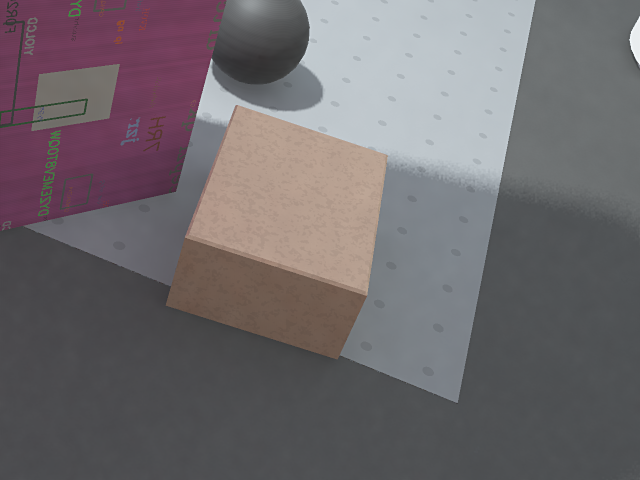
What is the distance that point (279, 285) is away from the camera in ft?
0.92

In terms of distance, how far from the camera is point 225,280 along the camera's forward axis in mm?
280

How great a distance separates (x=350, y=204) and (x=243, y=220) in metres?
0.04

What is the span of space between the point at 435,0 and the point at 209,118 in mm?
174

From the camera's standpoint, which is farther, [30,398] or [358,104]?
[358,104]

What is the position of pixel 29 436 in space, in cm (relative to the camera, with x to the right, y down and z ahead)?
(-7.1, 4.8, 24.6)

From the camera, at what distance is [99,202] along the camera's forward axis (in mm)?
309

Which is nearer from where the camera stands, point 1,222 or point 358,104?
point 1,222

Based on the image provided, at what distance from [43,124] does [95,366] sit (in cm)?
6.7

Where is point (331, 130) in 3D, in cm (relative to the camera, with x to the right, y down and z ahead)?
(0.4, -4.1, 38.2)

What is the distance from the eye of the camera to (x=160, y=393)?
268 mm

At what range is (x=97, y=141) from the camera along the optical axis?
0.953 ft

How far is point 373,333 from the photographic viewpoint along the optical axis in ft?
1.01

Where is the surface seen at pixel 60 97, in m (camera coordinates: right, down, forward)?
(-0.070, -0.038, 0.271)

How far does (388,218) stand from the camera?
1.155 ft

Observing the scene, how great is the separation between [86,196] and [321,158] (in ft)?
0.24

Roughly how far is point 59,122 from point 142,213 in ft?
0.16

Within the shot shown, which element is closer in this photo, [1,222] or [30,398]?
[30,398]

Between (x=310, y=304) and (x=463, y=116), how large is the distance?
6.48 inches

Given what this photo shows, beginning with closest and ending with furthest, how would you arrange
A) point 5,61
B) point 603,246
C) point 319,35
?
point 5,61 → point 603,246 → point 319,35

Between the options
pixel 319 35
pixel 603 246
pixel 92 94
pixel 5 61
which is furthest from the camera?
pixel 319 35

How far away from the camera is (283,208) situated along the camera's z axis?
29.3 cm

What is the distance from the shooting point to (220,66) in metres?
0.38
